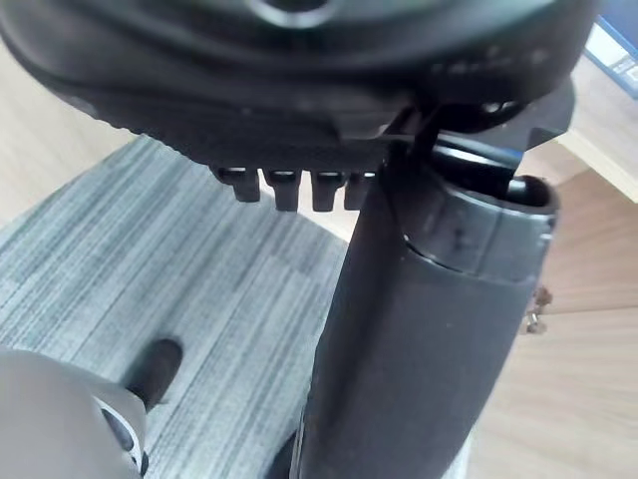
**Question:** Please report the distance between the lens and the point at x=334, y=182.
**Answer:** 0.119 m

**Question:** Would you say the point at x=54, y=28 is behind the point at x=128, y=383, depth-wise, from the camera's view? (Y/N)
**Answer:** N

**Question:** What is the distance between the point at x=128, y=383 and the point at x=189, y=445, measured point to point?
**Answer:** 0.148 m

